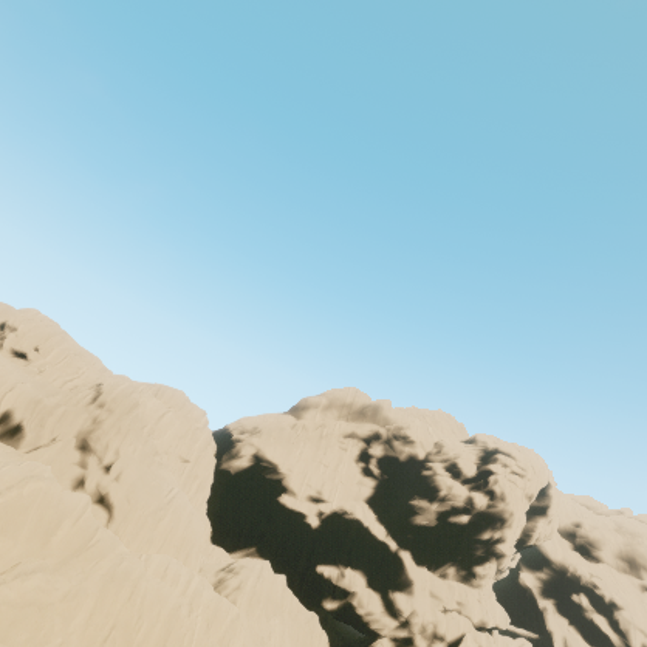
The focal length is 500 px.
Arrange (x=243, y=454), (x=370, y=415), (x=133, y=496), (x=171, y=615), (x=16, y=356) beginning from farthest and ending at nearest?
(x=370, y=415), (x=243, y=454), (x=16, y=356), (x=133, y=496), (x=171, y=615)

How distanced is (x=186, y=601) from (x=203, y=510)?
78.9 ft

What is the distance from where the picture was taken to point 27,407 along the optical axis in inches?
1428

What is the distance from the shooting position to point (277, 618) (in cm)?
4145

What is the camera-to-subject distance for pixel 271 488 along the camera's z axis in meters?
57.2

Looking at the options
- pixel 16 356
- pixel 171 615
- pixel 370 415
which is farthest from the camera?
pixel 370 415

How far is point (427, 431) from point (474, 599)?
22211mm

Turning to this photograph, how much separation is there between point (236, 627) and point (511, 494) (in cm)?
3710

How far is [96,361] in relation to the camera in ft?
172

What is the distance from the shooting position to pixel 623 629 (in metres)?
61.1

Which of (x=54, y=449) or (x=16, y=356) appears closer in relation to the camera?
(x=54, y=449)

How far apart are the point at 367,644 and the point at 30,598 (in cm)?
3898

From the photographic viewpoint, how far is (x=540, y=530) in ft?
198

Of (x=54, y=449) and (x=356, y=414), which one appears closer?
(x=54, y=449)

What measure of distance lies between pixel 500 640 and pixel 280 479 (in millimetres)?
26779

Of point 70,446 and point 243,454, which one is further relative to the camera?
point 243,454

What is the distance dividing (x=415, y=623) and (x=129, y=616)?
33.5m

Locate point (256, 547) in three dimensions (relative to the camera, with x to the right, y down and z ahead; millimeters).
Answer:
(-7789, 25383, 54477)

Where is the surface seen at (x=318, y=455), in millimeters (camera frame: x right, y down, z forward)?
(-985, 16977, 62116)

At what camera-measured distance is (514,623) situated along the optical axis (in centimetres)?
6825

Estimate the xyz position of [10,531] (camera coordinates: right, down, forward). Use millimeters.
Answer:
(-13450, 8993, 19796)

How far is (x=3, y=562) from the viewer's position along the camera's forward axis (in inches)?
746

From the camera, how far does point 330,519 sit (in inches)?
2210
